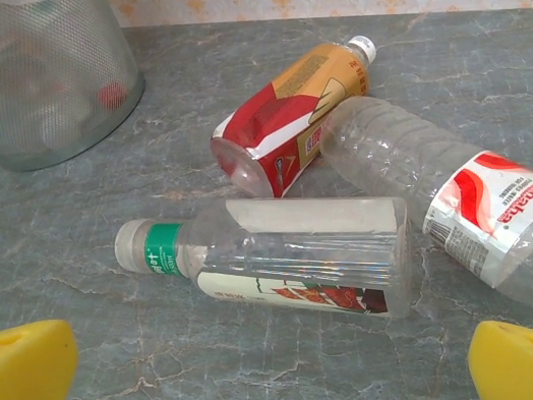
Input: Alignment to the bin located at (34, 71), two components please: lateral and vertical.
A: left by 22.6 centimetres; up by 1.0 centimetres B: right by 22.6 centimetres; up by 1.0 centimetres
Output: A: left by 22.6 centimetres; up by 1.0 centimetres
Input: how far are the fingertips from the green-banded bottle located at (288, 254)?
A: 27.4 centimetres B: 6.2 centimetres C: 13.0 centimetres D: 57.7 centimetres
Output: C: 13.0 centimetres
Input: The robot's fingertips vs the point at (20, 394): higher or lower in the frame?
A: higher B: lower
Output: A: higher
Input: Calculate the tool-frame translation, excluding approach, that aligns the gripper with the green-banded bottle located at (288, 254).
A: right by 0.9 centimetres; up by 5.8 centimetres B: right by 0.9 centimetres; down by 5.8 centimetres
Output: B: right by 0.9 centimetres; down by 5.8 centimetres
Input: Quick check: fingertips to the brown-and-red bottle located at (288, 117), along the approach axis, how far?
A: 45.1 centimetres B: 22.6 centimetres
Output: B: 22.6 centimetres
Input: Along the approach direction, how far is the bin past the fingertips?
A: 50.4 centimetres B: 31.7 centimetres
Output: B: 31.7 centimetres
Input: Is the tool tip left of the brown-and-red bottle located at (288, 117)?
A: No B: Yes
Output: B: Yes
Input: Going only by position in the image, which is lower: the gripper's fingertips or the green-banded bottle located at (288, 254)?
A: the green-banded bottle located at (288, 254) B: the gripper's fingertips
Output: B: the gripper's fingertips
